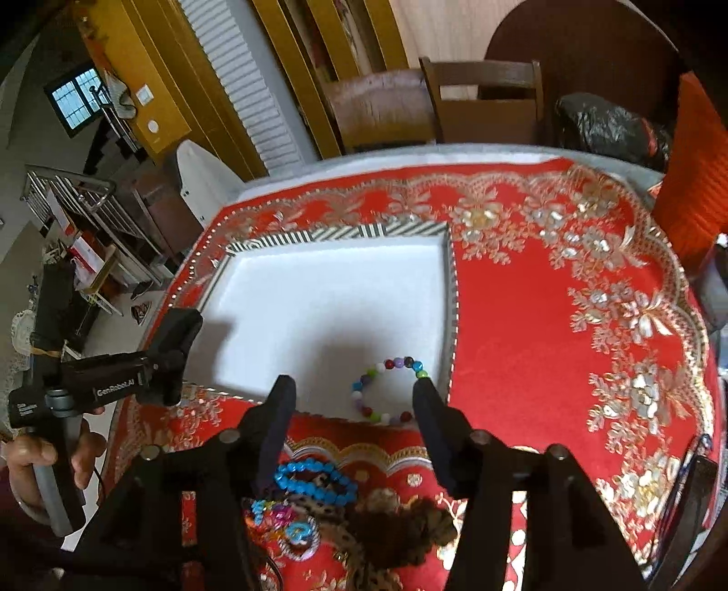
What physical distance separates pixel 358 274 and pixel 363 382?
13.8cm

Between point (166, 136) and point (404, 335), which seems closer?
point (404, 335)

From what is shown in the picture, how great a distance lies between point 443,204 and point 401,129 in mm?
638

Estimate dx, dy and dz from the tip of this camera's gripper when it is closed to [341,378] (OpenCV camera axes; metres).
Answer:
(-0.011, 0.030, 0.137)

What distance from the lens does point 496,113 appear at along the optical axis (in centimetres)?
60.9

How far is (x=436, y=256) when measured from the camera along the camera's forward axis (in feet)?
1.04

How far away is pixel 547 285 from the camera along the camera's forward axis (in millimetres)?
254

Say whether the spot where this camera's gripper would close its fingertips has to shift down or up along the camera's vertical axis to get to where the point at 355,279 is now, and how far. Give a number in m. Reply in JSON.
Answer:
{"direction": "up", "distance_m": 0.074}

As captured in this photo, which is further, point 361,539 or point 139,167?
point 139,167

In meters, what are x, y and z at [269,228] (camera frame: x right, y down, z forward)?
(-0.146, -0.145, 0.463)

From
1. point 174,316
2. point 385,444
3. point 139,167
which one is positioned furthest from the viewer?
point 139,167

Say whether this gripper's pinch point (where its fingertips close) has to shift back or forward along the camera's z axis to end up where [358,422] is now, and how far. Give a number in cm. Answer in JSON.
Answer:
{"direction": "forward", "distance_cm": 10.6}

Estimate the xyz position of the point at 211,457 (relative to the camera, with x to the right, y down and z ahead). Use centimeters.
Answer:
(-4.0, 4.2, 6.4)

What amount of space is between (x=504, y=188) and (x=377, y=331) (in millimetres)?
312

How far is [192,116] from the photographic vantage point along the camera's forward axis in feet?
2.54

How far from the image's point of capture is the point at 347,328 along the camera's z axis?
0.30 metres

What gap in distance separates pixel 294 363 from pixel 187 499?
0.22 meters

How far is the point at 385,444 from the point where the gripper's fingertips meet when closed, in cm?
12.4

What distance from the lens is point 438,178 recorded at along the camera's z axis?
41.5 cm

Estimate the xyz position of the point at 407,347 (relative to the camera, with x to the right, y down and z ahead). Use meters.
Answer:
(0.054, 0.035, 0.265)

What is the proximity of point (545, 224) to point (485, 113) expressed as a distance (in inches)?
23.56

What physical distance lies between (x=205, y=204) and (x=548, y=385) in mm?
1084

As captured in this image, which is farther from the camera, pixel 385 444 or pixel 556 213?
pixel 556 213

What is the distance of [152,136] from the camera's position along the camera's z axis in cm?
83.6

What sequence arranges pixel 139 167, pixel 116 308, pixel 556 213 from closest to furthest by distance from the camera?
pixel 556 213 → pixel 116 308 → pixel 139 167

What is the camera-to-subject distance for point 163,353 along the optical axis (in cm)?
20.9

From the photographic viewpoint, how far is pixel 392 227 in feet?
1.06
